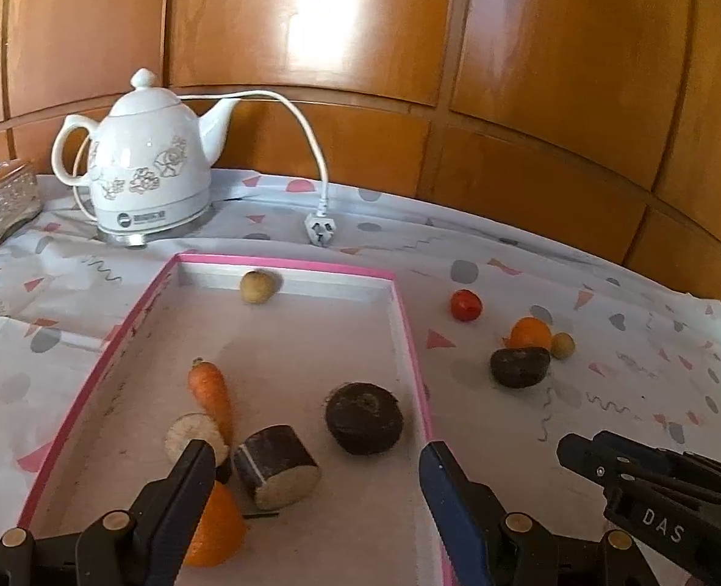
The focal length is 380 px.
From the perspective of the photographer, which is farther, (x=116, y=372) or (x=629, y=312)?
(x=629, y=312)

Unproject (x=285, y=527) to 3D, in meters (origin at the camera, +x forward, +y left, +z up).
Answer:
(0.149, 0.033, -0.110)

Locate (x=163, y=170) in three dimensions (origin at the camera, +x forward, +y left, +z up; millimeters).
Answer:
(334, 196, 133)

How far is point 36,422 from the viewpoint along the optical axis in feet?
0.522

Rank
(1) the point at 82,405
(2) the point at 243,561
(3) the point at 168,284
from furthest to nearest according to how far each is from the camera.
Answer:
(3) the point at 168,284 → (1) the point at 82,405 → (2) the point at 243,561

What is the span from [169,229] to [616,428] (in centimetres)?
48.7

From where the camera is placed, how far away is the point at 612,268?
1.709ft

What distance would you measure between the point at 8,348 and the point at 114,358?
0.436 ft

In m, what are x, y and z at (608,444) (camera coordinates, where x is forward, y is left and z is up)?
(0.175, -0.152, -0.082)

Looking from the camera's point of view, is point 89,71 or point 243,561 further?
point 89,71

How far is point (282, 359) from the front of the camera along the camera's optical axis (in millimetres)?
245

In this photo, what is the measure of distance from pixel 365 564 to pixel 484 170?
0.493m

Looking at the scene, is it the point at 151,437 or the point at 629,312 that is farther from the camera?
the point at 629,312

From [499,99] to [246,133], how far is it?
0.347 metres

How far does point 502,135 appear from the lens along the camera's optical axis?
1.528ft

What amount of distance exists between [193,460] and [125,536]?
3.2cm

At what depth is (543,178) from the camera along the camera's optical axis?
48.9 centimetres

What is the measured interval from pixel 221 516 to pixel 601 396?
327 mm

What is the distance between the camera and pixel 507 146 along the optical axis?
0.471 meters

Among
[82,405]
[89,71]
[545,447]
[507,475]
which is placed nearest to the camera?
[82,405]

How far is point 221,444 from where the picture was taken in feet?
0.514

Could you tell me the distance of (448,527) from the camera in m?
0.077

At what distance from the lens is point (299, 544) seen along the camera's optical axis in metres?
0.143
